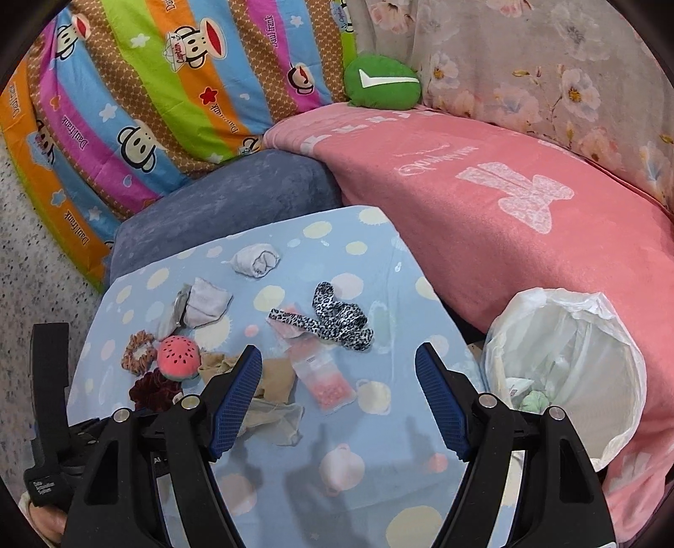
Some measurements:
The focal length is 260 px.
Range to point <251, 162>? About 84.0 centimeters.
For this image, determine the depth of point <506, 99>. Around 62.6 centimeters.
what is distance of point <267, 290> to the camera Looks like 36.0 centimeters.
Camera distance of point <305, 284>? It's roughly 35.8 centimeters from the lens.
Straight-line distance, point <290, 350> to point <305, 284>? Straight line: 10.5 centimeters.
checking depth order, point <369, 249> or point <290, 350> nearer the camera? Point <290, 350> is closer.
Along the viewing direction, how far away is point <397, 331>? The depth is 28.9 centimeters.
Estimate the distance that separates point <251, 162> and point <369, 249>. About 69.3 centimeters, straight-line.
